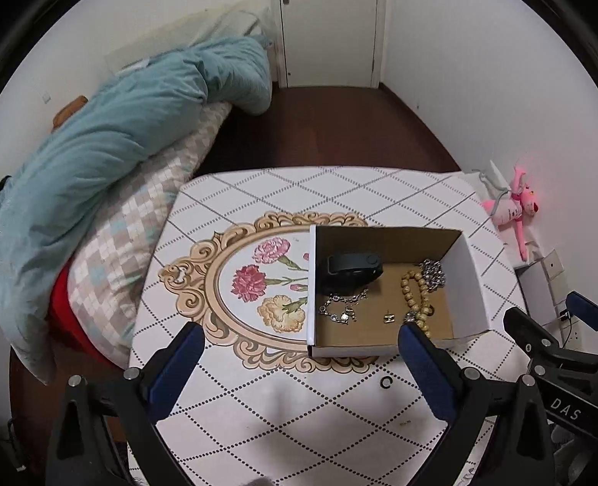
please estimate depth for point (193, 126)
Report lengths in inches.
It's roughly 19.6 in from the lens.
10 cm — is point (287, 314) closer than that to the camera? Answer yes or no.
no
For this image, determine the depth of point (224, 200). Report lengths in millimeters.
About 365 mm from the camera.
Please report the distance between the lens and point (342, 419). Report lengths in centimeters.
Point (342, 419) sits about 18.6 cm away.
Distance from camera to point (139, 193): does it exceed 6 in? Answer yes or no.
yes
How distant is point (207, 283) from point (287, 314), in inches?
4.4 in or so.
